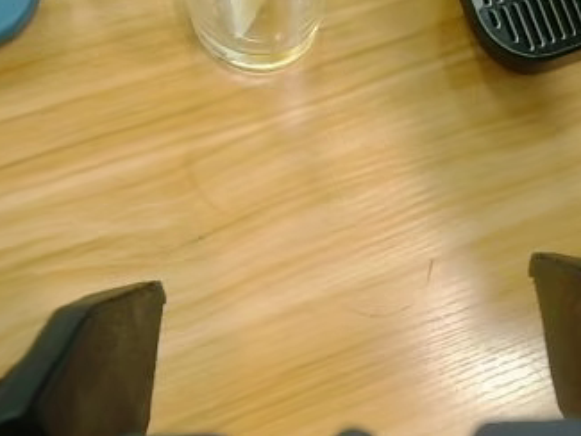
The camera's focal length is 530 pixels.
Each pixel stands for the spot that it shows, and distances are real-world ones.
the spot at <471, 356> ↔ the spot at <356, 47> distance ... 0.169 m.
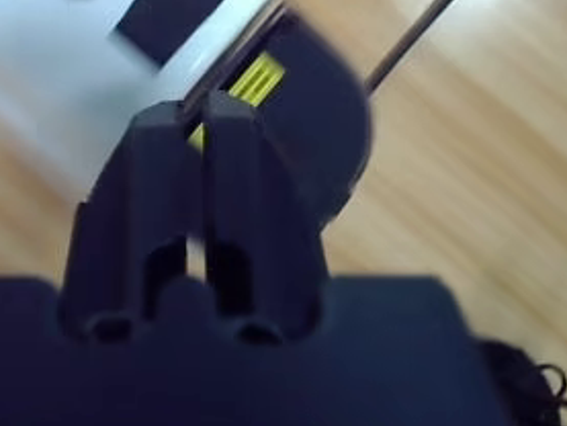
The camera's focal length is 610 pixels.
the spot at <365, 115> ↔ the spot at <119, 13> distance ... 0.117 m.
